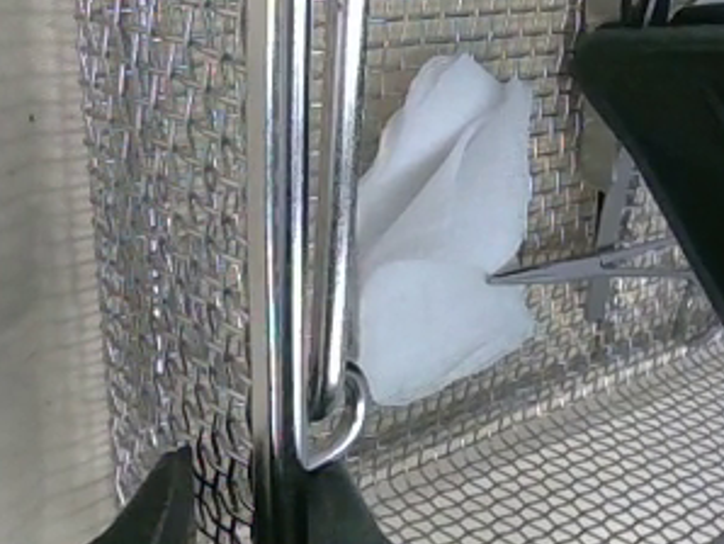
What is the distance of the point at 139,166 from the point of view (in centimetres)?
14.6

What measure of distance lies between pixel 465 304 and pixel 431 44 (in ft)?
0.188

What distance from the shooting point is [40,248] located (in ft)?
0.527

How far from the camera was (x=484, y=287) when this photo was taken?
22.1 centimetres

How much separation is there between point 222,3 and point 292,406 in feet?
0.166

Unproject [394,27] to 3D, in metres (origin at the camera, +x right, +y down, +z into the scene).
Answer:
(0.006, -0.049, 0.196)

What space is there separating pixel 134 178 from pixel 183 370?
0.102ft

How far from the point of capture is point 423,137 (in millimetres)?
191

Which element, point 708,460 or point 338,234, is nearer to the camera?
point 338,234

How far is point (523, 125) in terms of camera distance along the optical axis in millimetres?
212

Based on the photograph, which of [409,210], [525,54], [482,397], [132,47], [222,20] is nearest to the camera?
[222,20]

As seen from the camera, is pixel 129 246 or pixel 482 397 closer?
pixel 129 246

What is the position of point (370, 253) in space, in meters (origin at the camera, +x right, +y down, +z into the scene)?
(0.001, -0.003, 0.194)

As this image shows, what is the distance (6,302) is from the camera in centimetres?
15.9

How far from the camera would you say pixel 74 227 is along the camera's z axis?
6.45 inches

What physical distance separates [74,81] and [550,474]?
0.515 feet

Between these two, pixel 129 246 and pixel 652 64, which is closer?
pixel 129 246

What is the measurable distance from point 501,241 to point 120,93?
0.101m

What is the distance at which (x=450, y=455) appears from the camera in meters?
0.250

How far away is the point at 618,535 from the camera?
8.91 inches

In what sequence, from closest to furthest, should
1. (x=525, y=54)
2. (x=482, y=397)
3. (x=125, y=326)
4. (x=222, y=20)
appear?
(x=222, y=20), (x=125, y=326), (x=525, y=54), (x=482, y=397)

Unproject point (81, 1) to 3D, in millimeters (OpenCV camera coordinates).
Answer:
(-44, -43, 152)

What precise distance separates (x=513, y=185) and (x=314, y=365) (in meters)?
0.103
